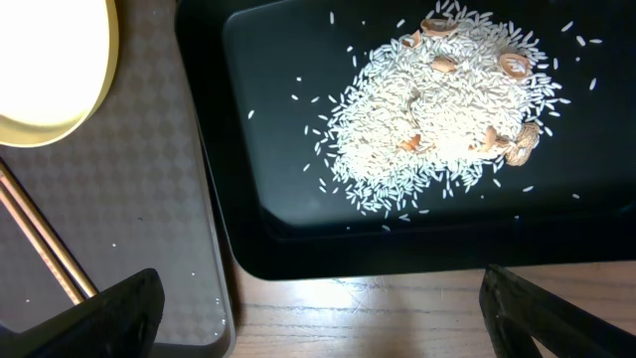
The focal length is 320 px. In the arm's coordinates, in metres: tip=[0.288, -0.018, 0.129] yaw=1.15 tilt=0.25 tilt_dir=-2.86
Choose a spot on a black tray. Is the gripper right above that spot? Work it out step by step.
Black tray: pixel (254, 43)
Spot straight below the gripper: (347, 180)
Error right in the image ≈ -0.065 m
Error up in the image ≈ 0.091 m
Image right, in the arm's axes = (cos(yaw), sin(yaw)) = (cos(1.15), sin(1.15)) = (0.408, 0.913)
Image up, in the arm's axes = (-sin(yaw), cos(yaw)) = (-0.913, 0.408)
Move = error right × image right + error up × image up = -0.065 × (0.408, 0.913) + 0.091 × (-0.913, 0.408) = (-0.110, -0.022) m
Goal = tip + move = (0.288, -0.018) + (-0.110, -0.022) = (0.178, -0.040) m
Length of the move = √((-0.110)² + (-0.022)²) = 0.112 m
Lined up (within 0.02 m)? 0.112 ≥ 0.02, so no
